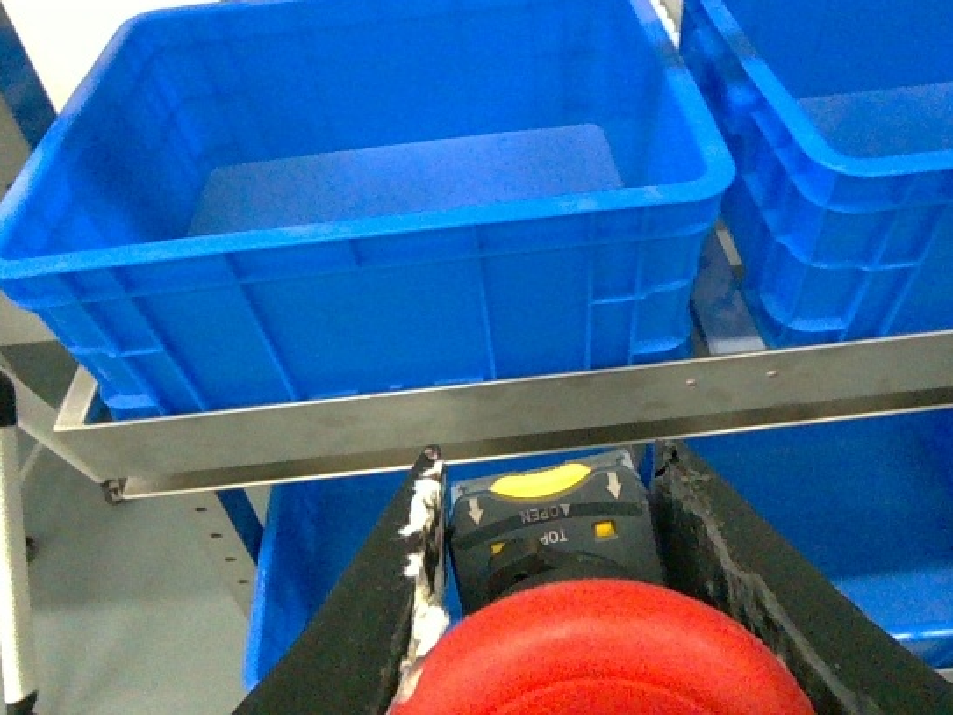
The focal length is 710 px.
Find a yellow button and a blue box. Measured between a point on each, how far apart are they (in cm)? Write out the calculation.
Yellow button: at (536, 485), depth ≈ 9.7 cm
Blue box: at (443, 180), depth ≈ 65.0 cm
Offset in the image plane ≈ 15.3 cm
Depth offset = 65.0 − 9.7 = 55.3 cm
Total distance = √(offset in the image plane² + depth offset²) = √(15.3² + 55.3²) = 57.4 cm
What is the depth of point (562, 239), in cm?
39.1
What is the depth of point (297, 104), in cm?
65.0
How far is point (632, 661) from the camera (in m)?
0.064
